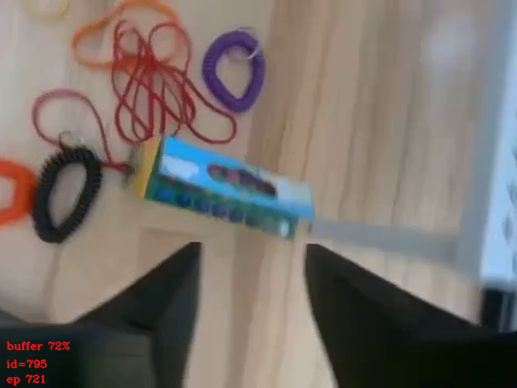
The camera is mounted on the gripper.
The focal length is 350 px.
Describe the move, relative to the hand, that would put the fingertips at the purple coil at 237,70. 0.3 cm left, 5.2 cm up, 17.2 cm forward.
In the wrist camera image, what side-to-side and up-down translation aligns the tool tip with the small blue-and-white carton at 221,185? 1.3 cm left, 1.2 cm up.
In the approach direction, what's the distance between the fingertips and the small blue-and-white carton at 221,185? 3.4 cm.
